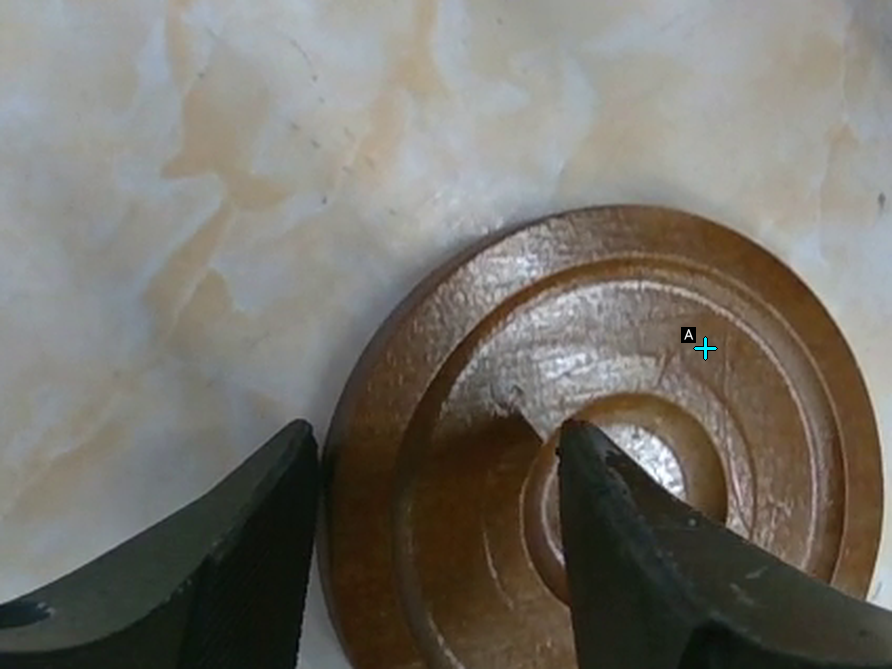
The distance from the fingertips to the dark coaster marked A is 5 cm.
